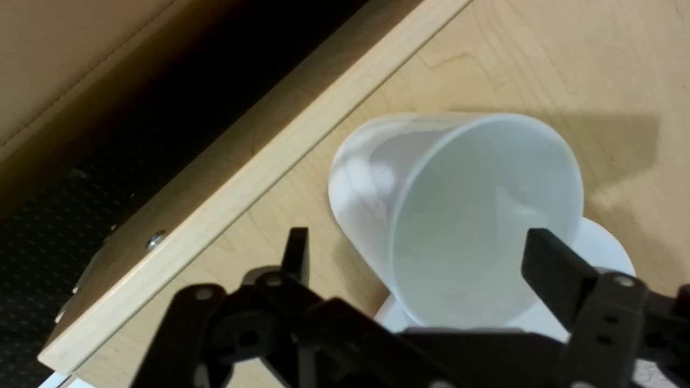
What's the distance from my viewpoint to the point at x=57, y=37?
=> 8.3 inches.
I need the depth offset of the point at x=486, y=85 relative to the point at x=501, y=120, please.
=> 4.2 inches.
Let me know the depth of the point at x=585, y=95.
=> 10.5 inches.
how far away is the point at x=501, y=120 from the point at x=486, y=85
=> 4.7 inches.
In three-dimensional space, how far apart are the point at x=14, y=86 and the point at x=57, y=37?
=> 1.4 inches.
What distance separates the point at x=31, y=290 from the camera?
=> 34.5 inches.
Need depth of the point at x=14, y=86 from the camera.
=> 8.2 inches.
Could you tell me how far apart the point at x=585, y=95 and the point at x=46, y=52 really are?
=> 12.8 inches.
